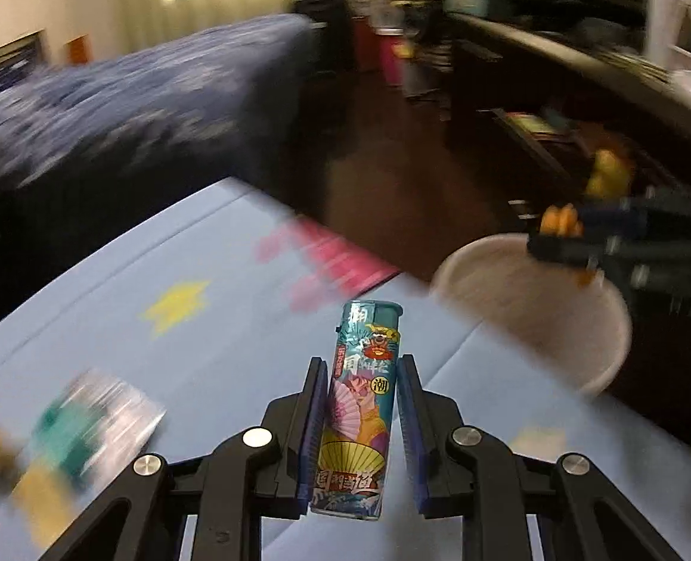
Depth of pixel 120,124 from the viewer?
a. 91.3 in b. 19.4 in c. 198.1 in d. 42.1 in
b. 19.4 in
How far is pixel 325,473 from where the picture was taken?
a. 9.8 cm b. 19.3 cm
a. 9.8 cm
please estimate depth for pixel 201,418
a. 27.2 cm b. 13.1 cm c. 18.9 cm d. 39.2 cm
c. 18.9 cm
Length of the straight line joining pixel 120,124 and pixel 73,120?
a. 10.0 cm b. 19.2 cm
b. 19.2 cm
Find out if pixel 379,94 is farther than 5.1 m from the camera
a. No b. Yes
a. No
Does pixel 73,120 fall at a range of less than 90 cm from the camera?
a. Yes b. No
a. Yes
